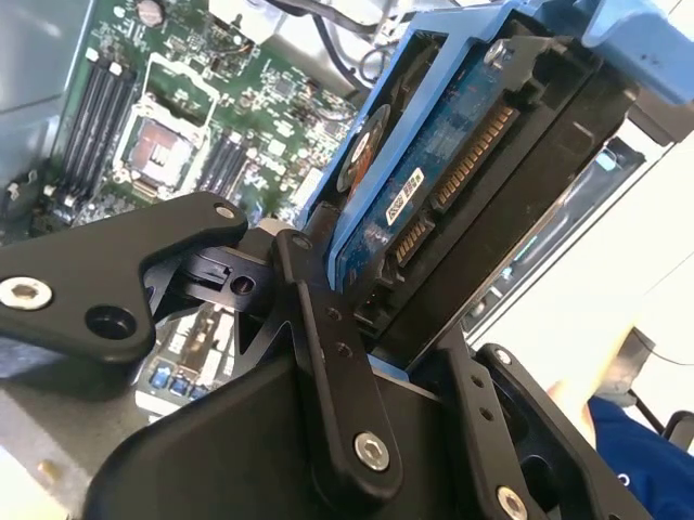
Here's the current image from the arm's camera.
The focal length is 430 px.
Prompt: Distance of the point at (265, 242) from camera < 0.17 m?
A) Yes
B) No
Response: A) Yes

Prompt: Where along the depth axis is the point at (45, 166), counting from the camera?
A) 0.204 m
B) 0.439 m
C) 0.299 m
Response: B) 0.439 m

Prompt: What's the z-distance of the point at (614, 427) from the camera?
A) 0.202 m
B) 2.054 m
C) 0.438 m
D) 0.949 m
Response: D) 0.949 m

